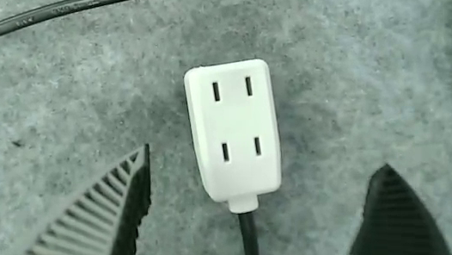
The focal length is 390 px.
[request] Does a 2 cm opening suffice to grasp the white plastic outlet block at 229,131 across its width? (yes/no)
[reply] No
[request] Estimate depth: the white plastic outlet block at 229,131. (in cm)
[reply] Roughly 14.0 cm
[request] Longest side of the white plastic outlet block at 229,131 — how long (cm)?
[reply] Roughly 5.6 cm
